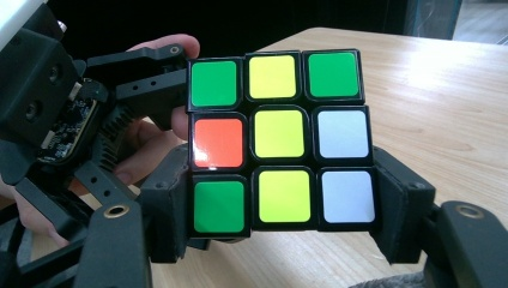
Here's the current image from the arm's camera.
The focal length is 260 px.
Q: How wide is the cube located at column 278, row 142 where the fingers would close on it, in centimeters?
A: 5.7 centimeters.
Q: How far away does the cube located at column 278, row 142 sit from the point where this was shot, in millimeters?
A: 82 millimeters.
